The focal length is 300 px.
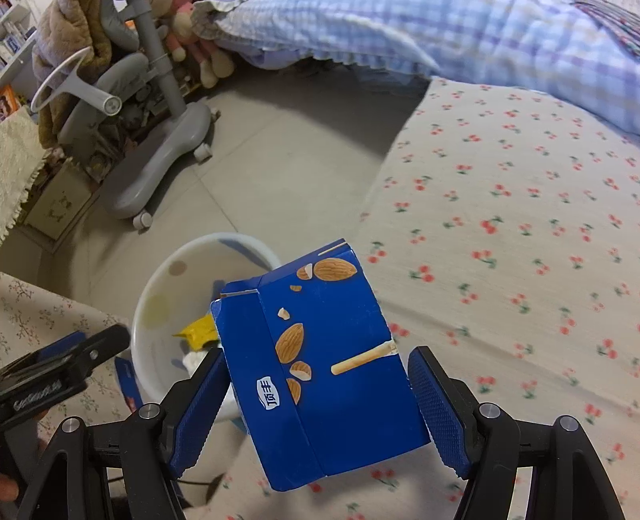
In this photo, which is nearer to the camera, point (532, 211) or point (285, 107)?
point (532, 211)

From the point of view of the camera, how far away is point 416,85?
732 millimetres

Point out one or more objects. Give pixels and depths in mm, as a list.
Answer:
- bin (160,320): 303 mm
- flattened blue almond snack box (324,360): 93 mm

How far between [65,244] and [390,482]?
170.8 cm

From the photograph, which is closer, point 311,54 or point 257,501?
point 257,501

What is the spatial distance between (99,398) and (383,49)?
887 mm

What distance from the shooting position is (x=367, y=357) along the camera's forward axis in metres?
0.09

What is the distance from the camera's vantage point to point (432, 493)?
0.421ft

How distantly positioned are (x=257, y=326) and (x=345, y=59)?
0.70 m

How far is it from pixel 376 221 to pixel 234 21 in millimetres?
1083

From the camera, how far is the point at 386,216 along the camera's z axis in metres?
0.24

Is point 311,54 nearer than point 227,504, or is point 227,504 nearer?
point 227,504

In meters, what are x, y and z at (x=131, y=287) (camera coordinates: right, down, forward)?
(-0.582, 0.052, 0.777)

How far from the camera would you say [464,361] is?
16.1 cm

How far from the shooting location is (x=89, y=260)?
0.95 meters

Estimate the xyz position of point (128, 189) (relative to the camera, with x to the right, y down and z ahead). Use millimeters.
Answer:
(-676, -281, 857)

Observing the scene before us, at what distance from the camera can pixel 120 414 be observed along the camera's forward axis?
1.529 ft

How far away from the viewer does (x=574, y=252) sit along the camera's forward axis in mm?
162
